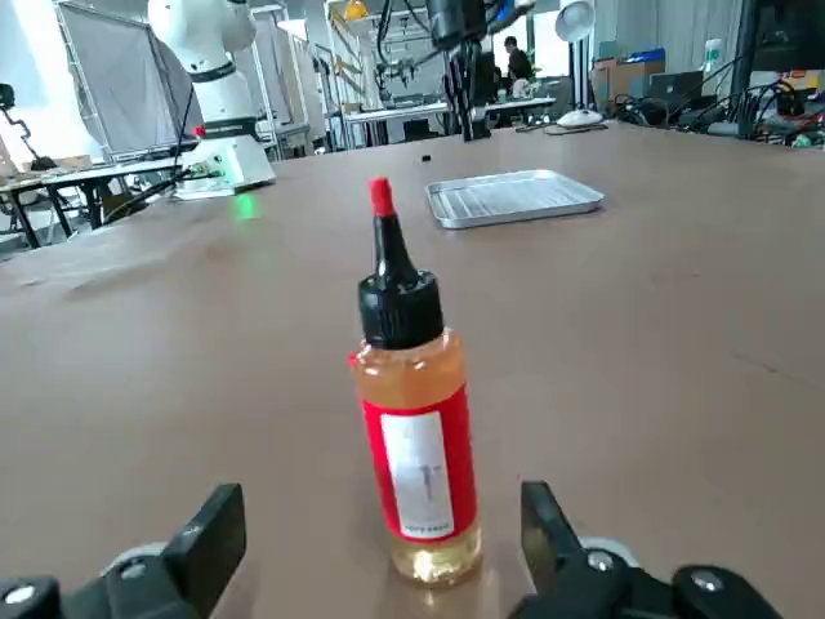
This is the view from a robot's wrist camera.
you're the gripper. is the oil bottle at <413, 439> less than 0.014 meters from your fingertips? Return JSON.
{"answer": false}

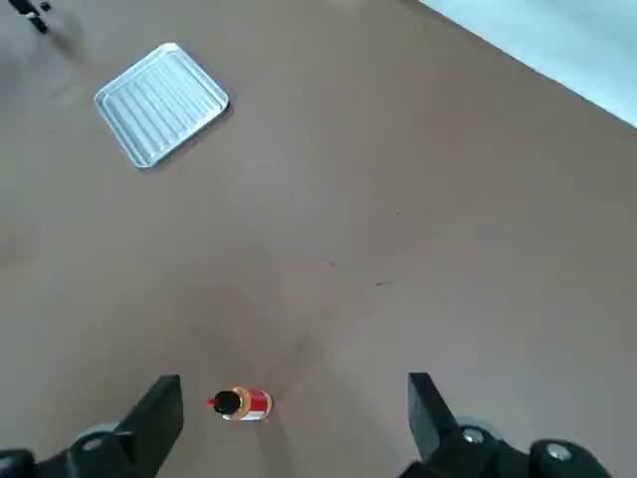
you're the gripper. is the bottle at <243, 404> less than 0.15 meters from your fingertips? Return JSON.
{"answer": false}

